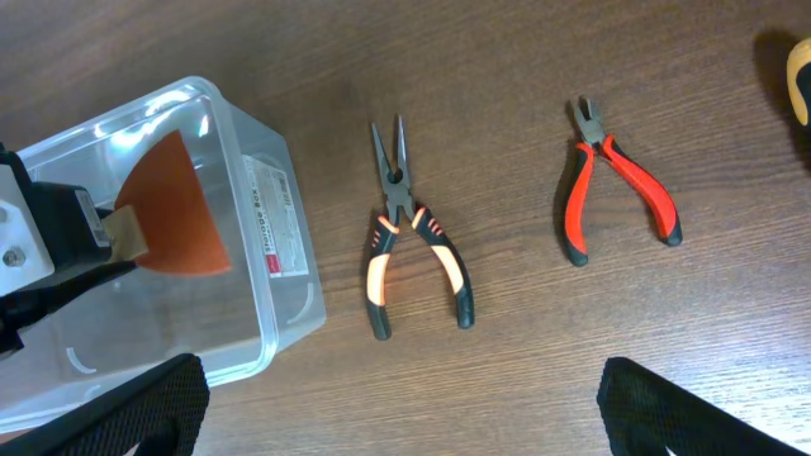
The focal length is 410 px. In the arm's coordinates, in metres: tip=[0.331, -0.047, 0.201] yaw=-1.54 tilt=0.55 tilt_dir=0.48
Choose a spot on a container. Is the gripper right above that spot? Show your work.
Container: pixel (229, 317)
Where the gripper would land: (476, 292)
Offset right in the image ~ -0.209 m
Offset up in the image ~ -0.029 m
Image right, in the arm's axes = (cos(yaw), sin(yaw)) = (cos(-1.54), sin(-1.54)) = (0.031, -1.000)
Image up, in the arm's axes = (-sin(yaw), cos(yaw)) = (1.000, 0.031)
Move = offset right * image right + offset up * image up = -0.209 * (0.031, -1.000) + (-0.029) * (1.000, 0.031) = (-0.035, 0.208) m
Goal = tip + move = (0.331, -0.047) + (-0.035, 0.208) = (0.296, 0.161) m
Length of the move = sqrt((-0.035)**2 + 0.208**2) = 0.211 m
Lined up (within 0.02 m)? 0.211 >= 0.02, so no
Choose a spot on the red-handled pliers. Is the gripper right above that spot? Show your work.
Red-handled pliers: pixel (601, 141)
Where the gripper would land: (476, 292)
Offset right in the image ~ 0.084 m
Offset up in the image ~ 0.103 m
Image right, in the arm's axes = (cos(yaw), sin(yaw)) = (cos(-1.54), sin(-1.54)) = (0.031, -1.000)
Image up, in the arm's axes = (-sin(yaw), cos(yaw)) = (1.000, 0.031)
Move = offset right * image right + offset up * image up = 0.084 * (0.031, -1.000) + 0.103 * (1.000, 0.031) = (0.106, -0.081) m
Goal = tip + move = (0.331, -0.047) + (0.106, -0.081) = (0.437, -0.128) m
Length of the move = sqrt(0.106**2 + (-0.081)**2) = 0.133 m
Lined up (within 0.02 m)? 0.133 >= 0.02, so no
